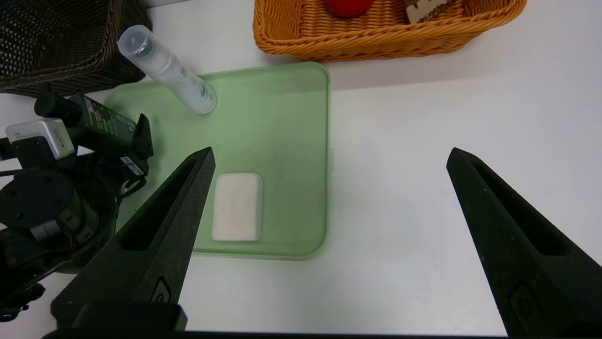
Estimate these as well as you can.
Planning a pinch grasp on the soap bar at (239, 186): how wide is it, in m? 0.062 m
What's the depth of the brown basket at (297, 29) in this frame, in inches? 17.8 in
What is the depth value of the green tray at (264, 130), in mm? 432 mm
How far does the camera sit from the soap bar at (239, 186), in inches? 15.3 in
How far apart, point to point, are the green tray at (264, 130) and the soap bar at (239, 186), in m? 0.093 m
